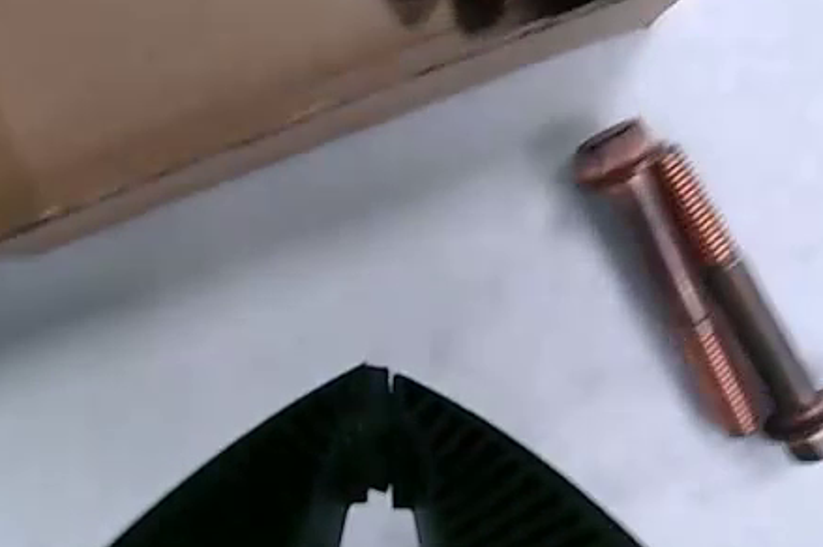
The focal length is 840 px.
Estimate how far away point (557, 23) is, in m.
0.15
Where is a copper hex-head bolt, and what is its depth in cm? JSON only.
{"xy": [613, 162], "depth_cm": 18.5}
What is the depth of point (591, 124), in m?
0.20
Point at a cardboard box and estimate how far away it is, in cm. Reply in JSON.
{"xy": [94, 21], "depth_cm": 19.2}
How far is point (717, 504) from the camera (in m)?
0.20
